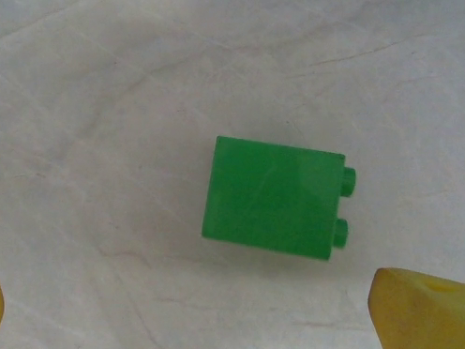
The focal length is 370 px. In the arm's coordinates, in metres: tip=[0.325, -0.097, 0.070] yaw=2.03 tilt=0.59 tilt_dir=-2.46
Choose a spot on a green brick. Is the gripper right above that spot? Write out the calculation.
Green brick: at (276, 197)
Where the gripper would land: (202, 256)
Offset right in the image ≈ 0.025 m
Offset up in the image ≈ 0.023 m
Image right, in the arm's axes = (cos(yaw), sin(yaw)) = (cos(2.03), sin(2.03)) = (-0.443, 0.896)
Image up, in the arm's axes = (-sin(yaw), cos(yaw)) = (-0.896, -0.443)
Move = offset right · image right + offset up · image up = 0.025 · (-0.443, 0.896) + 0.023 · (-0.896, -0.443) = (-0.032, 0.012) m
Target = tip + move = (0.325, -0.097) + (-0.032, 0.012) = (0.293, -0.085) m
Distance to move = √((-0.032)² + 0.012²) = 0.034 m
Lined up (within 0.02 m)? 0.034 ≥ 0.02, so no
